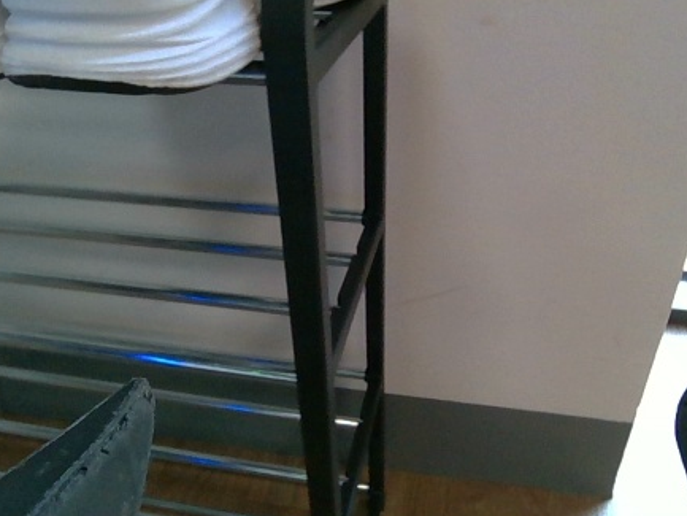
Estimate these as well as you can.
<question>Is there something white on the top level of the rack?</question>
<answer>Yes, a white ribbed-looking pile</answer>
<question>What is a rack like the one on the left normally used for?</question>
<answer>Storing things, such as shoes</answer>
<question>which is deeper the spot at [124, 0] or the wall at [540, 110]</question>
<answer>wall</answer>
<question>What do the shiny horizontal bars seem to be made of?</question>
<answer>Shiny metal</answer>
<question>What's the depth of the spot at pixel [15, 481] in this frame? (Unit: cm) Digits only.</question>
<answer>7.5</answer>
